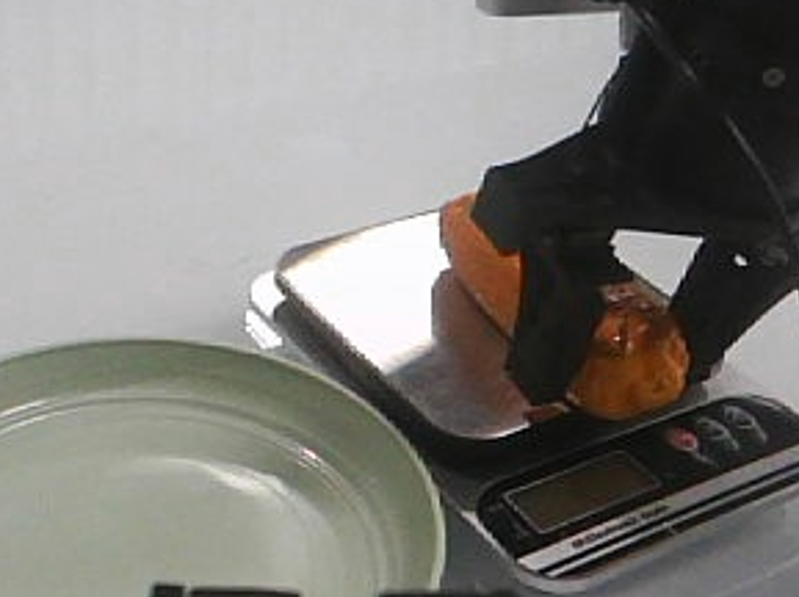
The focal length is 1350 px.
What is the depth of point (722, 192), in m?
0.410
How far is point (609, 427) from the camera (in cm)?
49.1
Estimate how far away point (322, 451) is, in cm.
48.6
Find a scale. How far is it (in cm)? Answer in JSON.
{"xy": [579, 496], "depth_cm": 46.0}
